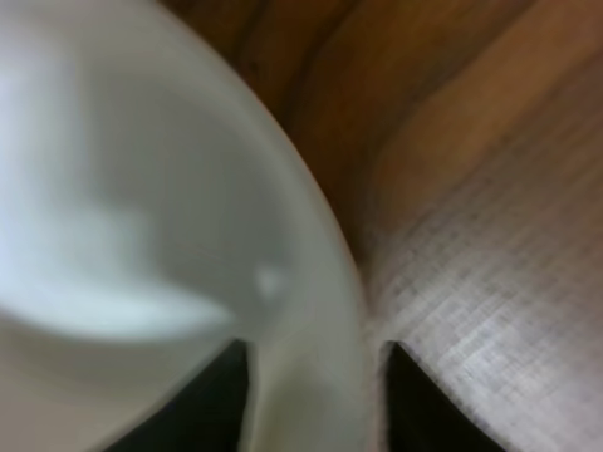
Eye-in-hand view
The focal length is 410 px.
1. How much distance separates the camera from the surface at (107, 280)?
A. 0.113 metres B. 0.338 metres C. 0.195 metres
A. 0.113 metres
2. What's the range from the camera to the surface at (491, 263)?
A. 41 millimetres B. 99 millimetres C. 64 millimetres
B. 99 millimetres
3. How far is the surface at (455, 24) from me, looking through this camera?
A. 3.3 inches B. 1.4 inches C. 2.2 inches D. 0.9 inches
A. 3.3 inches
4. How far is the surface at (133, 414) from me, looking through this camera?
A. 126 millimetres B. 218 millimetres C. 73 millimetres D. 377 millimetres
A. 126 millimetres
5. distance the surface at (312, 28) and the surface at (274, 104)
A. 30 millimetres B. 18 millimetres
B. 18 millimetres
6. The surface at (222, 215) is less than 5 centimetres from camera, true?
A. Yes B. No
B. No
